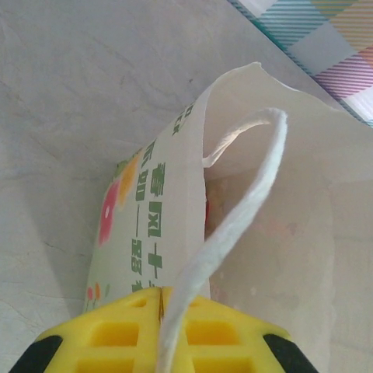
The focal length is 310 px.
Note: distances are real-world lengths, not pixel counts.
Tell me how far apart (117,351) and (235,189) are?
0.292m

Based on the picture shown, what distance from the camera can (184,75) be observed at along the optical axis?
46.4 cm

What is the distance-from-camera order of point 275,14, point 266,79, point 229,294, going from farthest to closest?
point 275,14 → point 229,294 → point 266,79

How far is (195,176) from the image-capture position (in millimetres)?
127

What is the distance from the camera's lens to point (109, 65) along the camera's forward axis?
1.308 ft

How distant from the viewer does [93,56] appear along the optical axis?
1.275ft

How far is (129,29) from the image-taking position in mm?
424

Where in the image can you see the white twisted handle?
(244,202)

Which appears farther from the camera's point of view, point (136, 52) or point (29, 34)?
point (136, 52)

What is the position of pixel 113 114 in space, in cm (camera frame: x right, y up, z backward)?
(-9.5, 9.4, -39.2)

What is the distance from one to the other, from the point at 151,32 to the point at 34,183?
10.98 inches

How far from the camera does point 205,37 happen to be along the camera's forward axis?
49.9 centimetres

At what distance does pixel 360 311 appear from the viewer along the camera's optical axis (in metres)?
0.223

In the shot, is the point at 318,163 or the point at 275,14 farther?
the point at 275,14

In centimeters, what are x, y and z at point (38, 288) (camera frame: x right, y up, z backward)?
(-16.0, -11.0, -31.4)

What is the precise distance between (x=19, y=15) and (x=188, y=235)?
374mm

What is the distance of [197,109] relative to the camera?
139mm

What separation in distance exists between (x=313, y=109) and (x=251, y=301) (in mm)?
191
